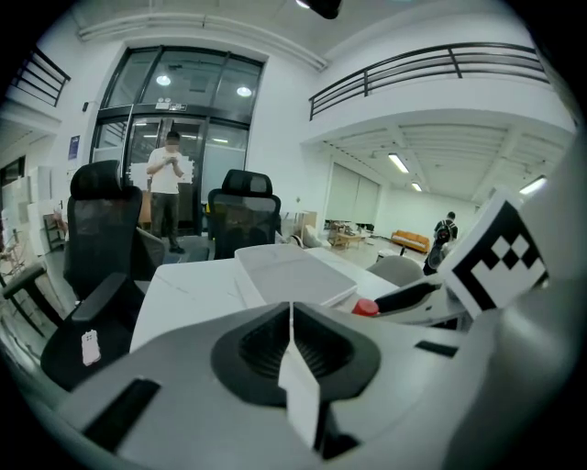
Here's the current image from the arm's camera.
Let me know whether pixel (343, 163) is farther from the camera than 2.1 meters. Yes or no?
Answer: Yes.
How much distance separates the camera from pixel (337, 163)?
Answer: ~3.77 meters.
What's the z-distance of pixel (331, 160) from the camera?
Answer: ~3.48 meters.
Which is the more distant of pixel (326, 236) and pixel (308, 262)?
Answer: Pixel (326, 236).
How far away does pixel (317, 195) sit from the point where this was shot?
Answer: ~3.59 meters.
